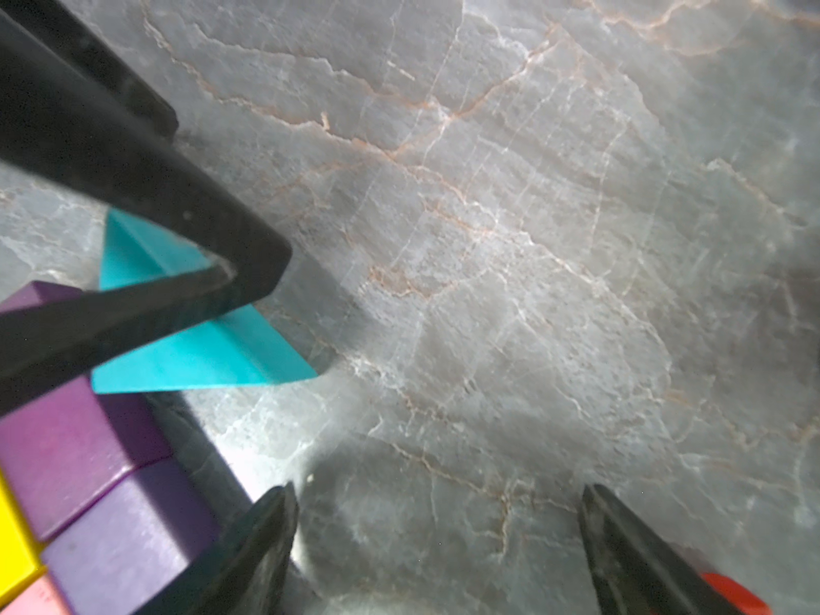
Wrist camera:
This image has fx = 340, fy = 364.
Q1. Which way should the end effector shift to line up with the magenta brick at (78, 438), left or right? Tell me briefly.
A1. Left, I think.

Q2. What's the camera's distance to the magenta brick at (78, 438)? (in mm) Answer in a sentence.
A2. It's about 91 millimeters away.

